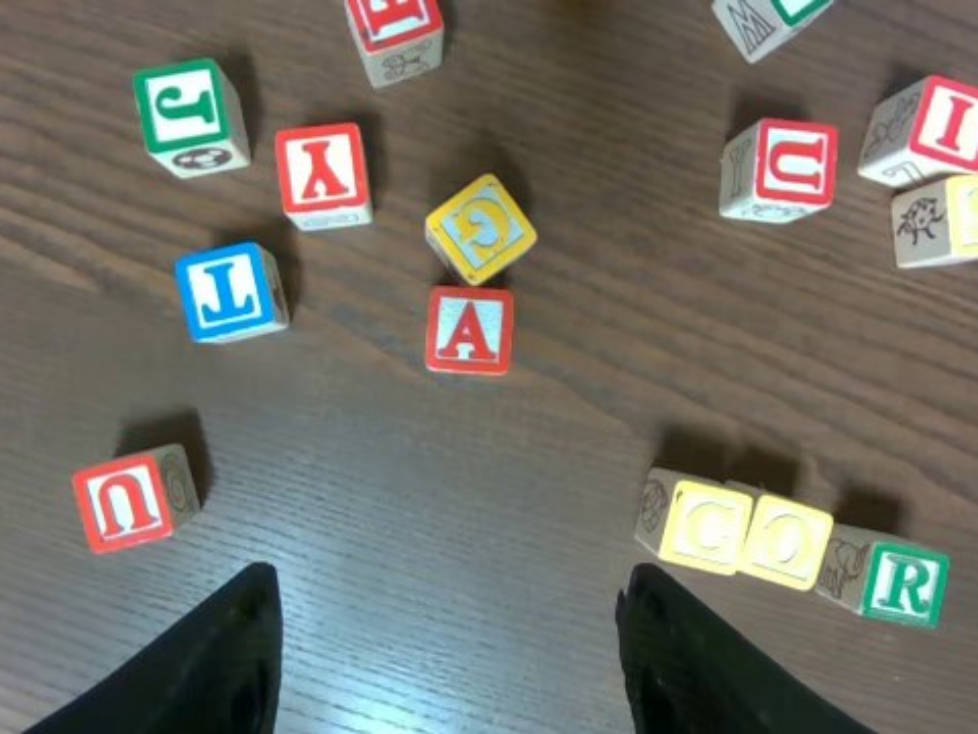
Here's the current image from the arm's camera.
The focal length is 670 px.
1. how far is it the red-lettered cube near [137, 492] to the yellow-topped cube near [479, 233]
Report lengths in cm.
15.1cm
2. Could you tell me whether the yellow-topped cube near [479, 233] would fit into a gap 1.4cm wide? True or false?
False
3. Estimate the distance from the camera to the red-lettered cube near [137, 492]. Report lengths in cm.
23.1cm
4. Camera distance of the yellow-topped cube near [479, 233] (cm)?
23.6cm
